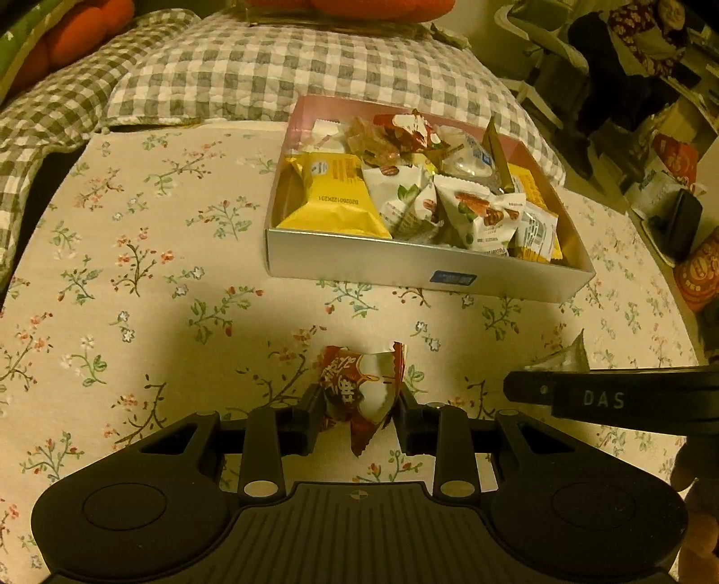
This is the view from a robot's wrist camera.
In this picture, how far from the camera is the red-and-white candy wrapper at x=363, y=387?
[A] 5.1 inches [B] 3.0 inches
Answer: A
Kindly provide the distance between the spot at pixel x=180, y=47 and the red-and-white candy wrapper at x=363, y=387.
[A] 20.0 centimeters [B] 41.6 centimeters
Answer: B
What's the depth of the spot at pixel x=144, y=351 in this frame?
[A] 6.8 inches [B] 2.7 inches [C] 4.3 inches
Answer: A
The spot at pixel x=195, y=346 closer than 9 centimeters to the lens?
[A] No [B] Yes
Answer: A
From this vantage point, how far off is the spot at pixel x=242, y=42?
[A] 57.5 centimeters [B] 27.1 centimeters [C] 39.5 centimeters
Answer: B
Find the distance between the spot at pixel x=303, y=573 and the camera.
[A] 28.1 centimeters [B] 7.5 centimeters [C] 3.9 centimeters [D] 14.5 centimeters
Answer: C
